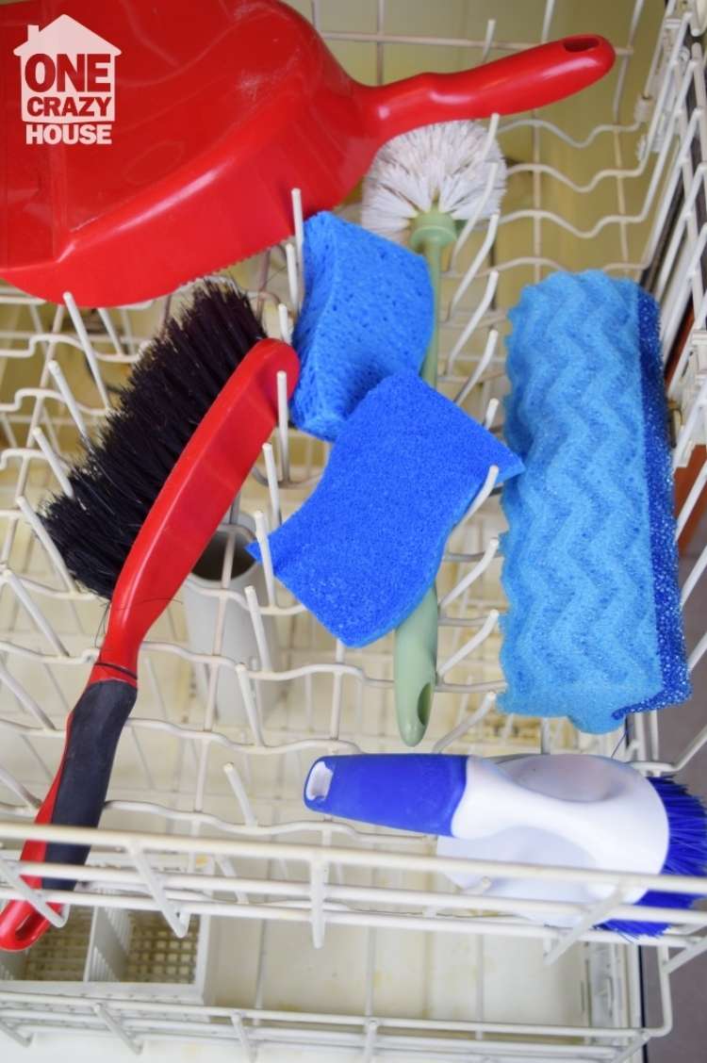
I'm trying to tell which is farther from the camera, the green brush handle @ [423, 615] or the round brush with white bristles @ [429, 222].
Measured from the camera, the farther of the green brush handle @ [423, 615] and the round brush with white bristles @ [429, 222] is the round brush with white bristles.
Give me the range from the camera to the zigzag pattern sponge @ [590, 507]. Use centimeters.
The depth of the zigzag pattern sponge @ [590, 507] is 62.9 centimetres.
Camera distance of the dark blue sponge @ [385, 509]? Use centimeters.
The estimated depth of the dark blue sponge @ [385, 509] from the camera is 62.7 centimetres.
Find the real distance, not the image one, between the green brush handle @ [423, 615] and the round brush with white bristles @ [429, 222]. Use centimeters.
The Euclidean distance from the green brush handle @ [423, 615] to the round brush with white bristles @ [429, 222] measures 21.6 centimetres.
